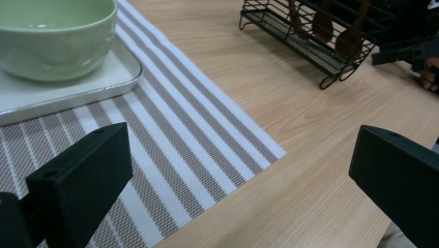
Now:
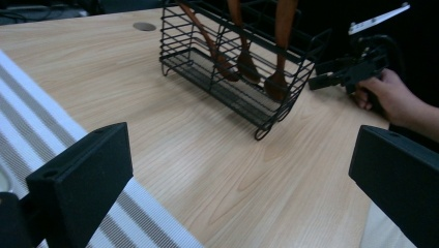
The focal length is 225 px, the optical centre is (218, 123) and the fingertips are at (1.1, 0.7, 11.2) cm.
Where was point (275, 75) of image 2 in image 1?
[349, 32]
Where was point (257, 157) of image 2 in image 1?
[321, 100]
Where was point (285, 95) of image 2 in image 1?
[354, 51]
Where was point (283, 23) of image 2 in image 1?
out of view
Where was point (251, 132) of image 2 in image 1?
[316, 83]
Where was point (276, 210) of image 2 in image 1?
[338, 138]
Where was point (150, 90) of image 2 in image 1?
[230, 37]
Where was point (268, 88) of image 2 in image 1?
[339, 44]
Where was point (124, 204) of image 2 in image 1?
[215, 102]
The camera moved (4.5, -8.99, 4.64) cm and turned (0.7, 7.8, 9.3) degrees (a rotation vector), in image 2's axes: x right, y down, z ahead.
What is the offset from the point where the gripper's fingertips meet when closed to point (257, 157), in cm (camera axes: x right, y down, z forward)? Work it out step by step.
Match in image 1: (321, 100)
Lens distortion: small
Corrected for the turn = (321, 100) rotated by (-0.7, -7.8, -9.3) degrees = (281, 91)
Disparity in y = 91 - 157 = -66 px
Pixels from centre = 91 - 123 = -32 px
Depth = (focal length * move down - pixels from centre * move ahead) / disparity = (225 * (-8.99) - (-32) * 4.64) / (-66) = (-2022.75 - (-148.48)) / (-66) = -1874.27 / (-66) = 28.4 cm
Right of the camera = (x - centre x) * depth / focal length = (257 - 218) * 28.4 / 225 = 4.9 cm
Down from the camera = (y - centre y) * depth / focal length = (157 - 123) * 28.4 / 225 = 4.3 cm
Offset = (right, down, depth) - fingertips = (4.9, 4.3, 28.4) - (1.1, 0.7, 11.2) = (3.8, 3.6, 17.2) cm
Between the fingers? no
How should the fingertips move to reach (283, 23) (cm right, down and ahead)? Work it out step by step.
Match in image 1: out of view, so can't triangulate
Depth ≈ 19.1 cm
Right of the camera = (x - centre x) * depth / focal length = (283 - 218) * 19.1 / 225 = 5.5 cm
Down from the camera = (y - centre y) * depth / focal length = (23 - 123) * 19.1 / 225 = -8.5 cm
Offset = (right, down, depth) - fingertips = (5.5, -8.5, 19.1) - (1.1, 0.7, 11.2) = (4.4, -9.2, 7.9) cm
Between the fingers? no
